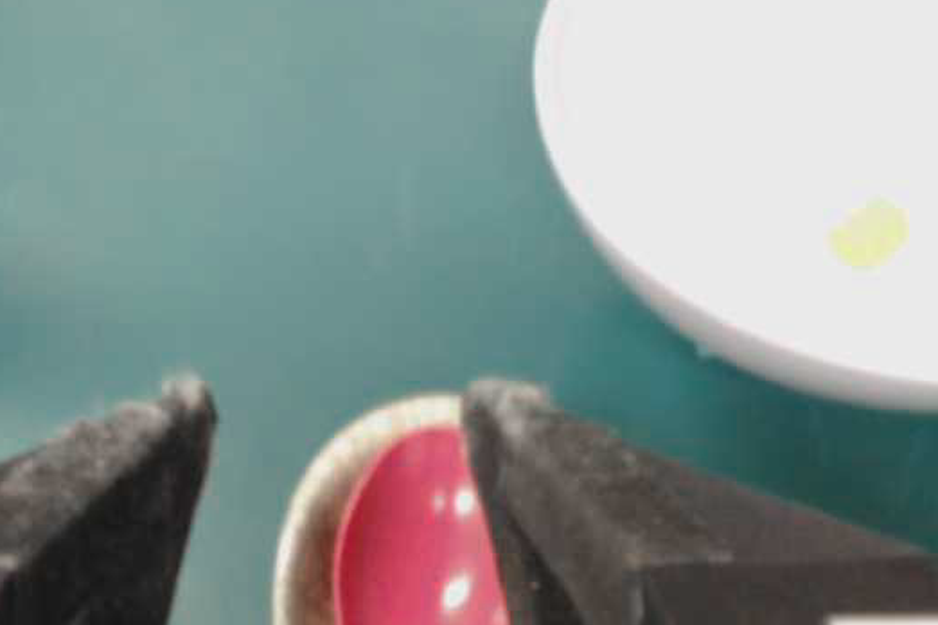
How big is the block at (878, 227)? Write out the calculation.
True size ≈ 1.7 cm
Endpoints: (842, 261), (900, 208)
Size in pixels = √((900 - 842)² + (261 - 208)²) = 79 px
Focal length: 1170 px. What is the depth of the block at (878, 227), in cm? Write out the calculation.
Depth = focal length · true size / size in pixels = 1170 · 1.7 / 79 = 25.2 cm
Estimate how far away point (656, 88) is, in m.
0.28
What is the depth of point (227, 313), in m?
0.29
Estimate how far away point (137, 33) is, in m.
0.34
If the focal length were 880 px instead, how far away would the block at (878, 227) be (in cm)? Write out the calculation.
Depth = focal length · true size / size in pixels = 880 · 1.7 / 79 = 18.9 cm
